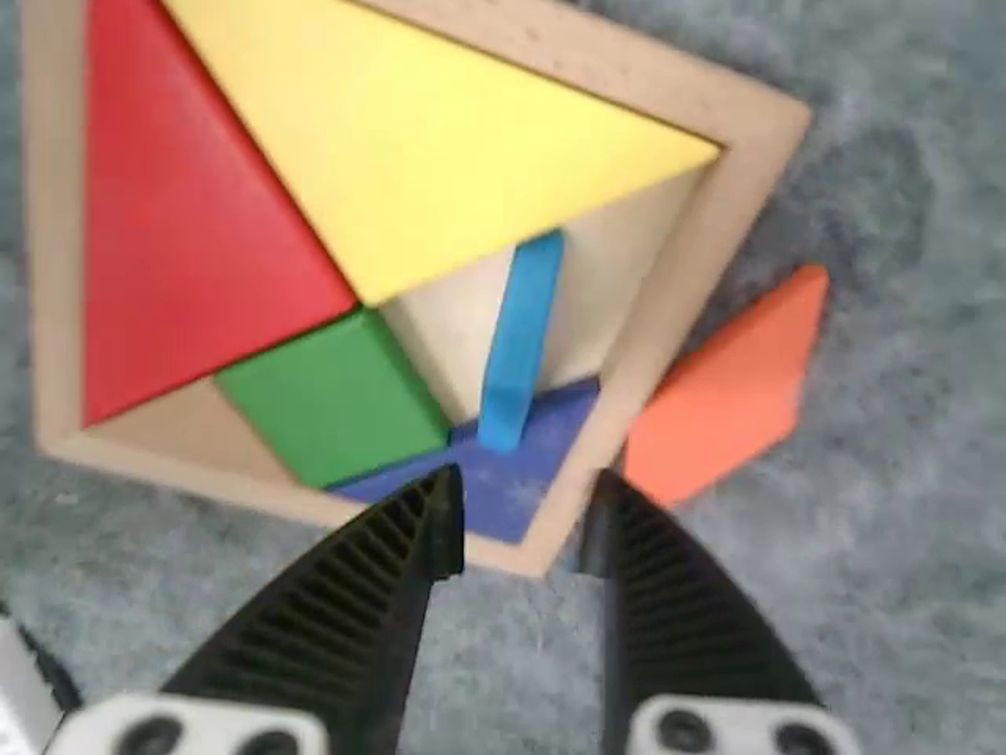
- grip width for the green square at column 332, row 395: 3.7 centimetres
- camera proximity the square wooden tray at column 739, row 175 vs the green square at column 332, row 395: the square wooden tray
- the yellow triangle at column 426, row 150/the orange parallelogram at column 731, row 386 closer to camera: the yellow triangle
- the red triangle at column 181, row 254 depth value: 13.0 centimetres
